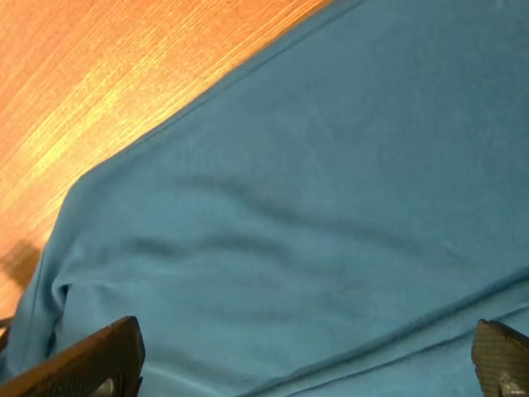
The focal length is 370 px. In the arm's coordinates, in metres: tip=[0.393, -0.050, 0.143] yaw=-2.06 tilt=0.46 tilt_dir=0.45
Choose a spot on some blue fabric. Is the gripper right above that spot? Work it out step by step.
Blue fabric: at (411, 184)
Where the gripper would land: (406, 220)
Error right in the image ~ 0.002 m
Error up in the image ~ 0.024 m
Image right, in the arm's axes = (cos(yaw), sin(yaw)) = (cos(-2.06), sin(-2.06)) = (-0.470, -0.883)
Image up, in the arm's axes = (-sin(yaw), cos(yaw)) = (0.883, -0.470)
Move = error right * image right + error up * image up = 0.002 * (-0.470, -0.883) + 0.024 * (0.883, -0.470) = (0.020, -0.013) m
Goal = tip + move = (0.393, -0.050) + (0.020, -0.013) = (0.413, -0.063) m
Distance to move = sqrt(0.020**2 + (-0.013)**2) = 0.024 m
Lined up (within 0.02 m)? 0.024 >= 0.02, so no
